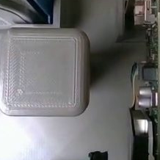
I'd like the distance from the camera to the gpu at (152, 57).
Maybe 16.5 centimeters.
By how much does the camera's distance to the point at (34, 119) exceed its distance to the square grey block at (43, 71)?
14.4 centimeters behind.
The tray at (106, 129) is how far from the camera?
Estimated at 23.3 centimeters.
